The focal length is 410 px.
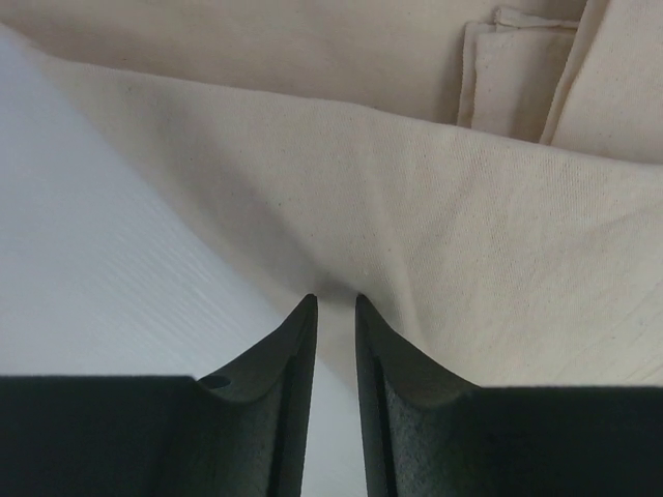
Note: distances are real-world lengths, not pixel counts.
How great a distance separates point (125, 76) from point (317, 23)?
73mm

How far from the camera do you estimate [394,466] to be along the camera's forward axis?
0.203 ft

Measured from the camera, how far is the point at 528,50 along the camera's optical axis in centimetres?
15.8

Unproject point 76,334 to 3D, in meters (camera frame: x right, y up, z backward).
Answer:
(-0.128, -0.041, -0.195)

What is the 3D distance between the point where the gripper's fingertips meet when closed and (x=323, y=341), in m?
0.032

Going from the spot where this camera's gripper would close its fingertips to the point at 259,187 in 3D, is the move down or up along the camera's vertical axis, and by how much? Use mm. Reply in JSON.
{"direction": "up", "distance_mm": 42}

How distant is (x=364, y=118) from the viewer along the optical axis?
12.7cm

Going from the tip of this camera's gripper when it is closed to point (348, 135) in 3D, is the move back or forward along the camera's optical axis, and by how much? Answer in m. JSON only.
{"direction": "back", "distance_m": 0.020}

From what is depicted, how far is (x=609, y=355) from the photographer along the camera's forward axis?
0.523 feet

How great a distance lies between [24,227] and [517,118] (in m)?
0.211

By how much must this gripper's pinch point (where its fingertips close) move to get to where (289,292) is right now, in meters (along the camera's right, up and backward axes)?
(-0.019, 0.004, -0.015)

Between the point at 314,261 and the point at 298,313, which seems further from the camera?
the point at 314,261

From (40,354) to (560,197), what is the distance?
0.238 m

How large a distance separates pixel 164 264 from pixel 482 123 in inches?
5.96

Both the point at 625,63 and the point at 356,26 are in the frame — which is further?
the point at 356,26

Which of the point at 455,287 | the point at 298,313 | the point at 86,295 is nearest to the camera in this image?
the point at 298,313

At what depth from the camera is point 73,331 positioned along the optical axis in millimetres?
194

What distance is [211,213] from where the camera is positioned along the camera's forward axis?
0.502 feet

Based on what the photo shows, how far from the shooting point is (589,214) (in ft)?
0.426

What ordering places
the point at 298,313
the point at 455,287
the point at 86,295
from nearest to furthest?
the point at 298,313 → the point at 455,287 → the point at 86,295

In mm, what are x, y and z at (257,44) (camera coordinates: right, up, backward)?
(-31, 80, -155)

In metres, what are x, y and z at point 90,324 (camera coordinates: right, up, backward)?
(-0.120, -0.035, -0.193)

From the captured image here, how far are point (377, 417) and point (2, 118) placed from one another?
0.180 m

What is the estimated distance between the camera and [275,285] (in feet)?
0.543

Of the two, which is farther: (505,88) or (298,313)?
(505,88)

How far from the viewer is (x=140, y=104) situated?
0.134 metres
